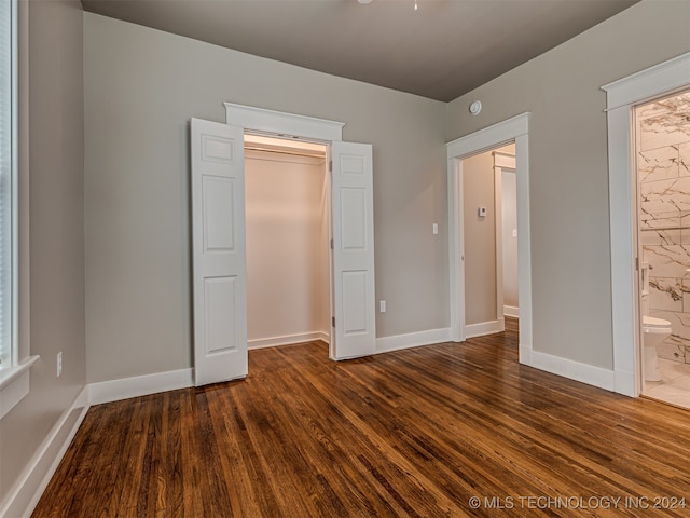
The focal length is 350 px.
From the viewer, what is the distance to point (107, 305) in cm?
255

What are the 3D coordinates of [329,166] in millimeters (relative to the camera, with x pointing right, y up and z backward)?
(-154, 907, -3473)

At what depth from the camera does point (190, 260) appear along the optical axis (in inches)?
112

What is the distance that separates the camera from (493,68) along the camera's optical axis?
3324 mm

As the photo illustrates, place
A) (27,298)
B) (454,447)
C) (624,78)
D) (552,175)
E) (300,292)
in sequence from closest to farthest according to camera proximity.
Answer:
1. (27,298)
2. (454,447)
3. (624,78)
4. (552,175)
5. (300,292)

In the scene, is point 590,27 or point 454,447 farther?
point 590,27

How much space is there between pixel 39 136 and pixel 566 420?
3210 millimetres

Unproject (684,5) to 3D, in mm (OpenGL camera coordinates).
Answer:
(2101, 1567, -2188)

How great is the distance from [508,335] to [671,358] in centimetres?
146

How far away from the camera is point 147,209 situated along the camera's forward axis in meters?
2.69

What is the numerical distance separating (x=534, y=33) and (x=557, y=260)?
5.96 feet

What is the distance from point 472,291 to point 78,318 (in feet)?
12.6

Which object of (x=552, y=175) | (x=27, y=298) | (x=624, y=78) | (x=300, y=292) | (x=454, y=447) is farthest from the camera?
(x=300, y=292)

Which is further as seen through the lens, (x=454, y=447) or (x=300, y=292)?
(x=300, y=292)

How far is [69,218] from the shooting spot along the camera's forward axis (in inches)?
83.7

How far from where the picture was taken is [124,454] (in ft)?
6.04

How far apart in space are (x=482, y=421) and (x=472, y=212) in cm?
277

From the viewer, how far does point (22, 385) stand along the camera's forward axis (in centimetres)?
137

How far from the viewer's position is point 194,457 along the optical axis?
1809 millimetres

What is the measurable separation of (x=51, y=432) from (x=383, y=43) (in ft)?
11.1

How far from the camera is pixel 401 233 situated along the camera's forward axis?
12.6 feet

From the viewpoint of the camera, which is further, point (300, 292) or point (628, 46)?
point (300, 292)

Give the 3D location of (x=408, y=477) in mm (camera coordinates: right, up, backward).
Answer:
(290, -1003, -1622)
